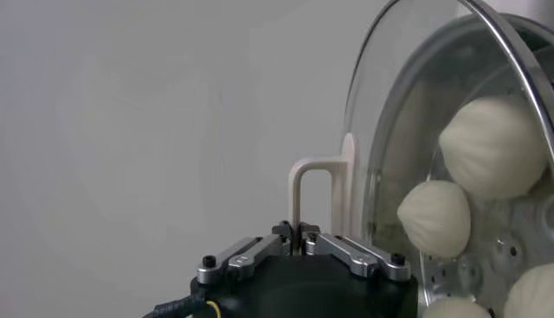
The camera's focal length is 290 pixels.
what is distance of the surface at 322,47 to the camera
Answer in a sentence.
The camera is 52.8 centimeters from the surface at 322,47.

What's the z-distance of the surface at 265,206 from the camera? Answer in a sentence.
It's about 56.0 centimeters away.

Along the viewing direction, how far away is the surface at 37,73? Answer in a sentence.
Its depth is about 56.1 centimeters.

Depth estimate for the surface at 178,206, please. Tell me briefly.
Approximately 57.1 centimeters.

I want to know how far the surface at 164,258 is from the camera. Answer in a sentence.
It's about 58.2 centimeters away.

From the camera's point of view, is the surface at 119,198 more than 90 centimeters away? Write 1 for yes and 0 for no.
0

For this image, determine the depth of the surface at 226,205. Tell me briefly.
About 56.4 centimeters from the camera.

